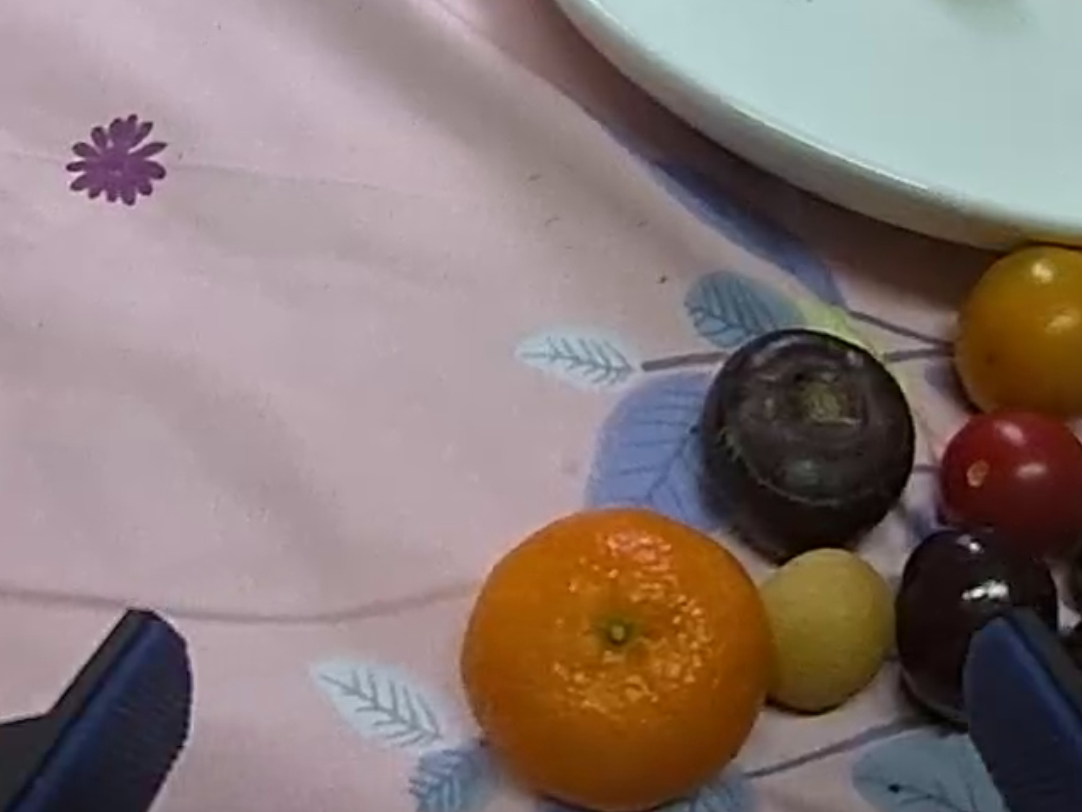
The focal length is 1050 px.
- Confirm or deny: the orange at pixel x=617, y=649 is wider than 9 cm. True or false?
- False
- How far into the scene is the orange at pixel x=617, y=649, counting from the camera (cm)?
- 13.7 cm
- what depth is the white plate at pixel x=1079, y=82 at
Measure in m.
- 0.292 m
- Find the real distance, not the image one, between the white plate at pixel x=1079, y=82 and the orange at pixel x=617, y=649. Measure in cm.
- 24.7 cm
